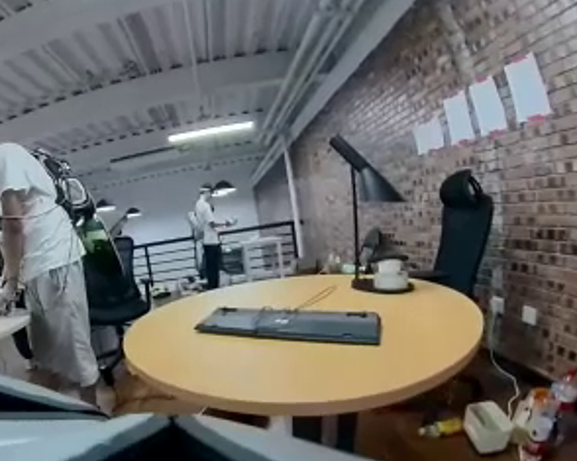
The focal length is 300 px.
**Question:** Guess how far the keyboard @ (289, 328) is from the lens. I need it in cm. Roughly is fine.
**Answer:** 66 centimetres

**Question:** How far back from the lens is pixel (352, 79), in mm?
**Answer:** 3161 millimetres

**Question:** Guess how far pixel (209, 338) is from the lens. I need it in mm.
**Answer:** 665 millimetres

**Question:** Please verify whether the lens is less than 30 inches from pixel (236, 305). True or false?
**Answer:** false

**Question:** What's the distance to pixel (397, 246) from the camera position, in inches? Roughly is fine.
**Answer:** 113 inches

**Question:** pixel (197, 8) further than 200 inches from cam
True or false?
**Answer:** false

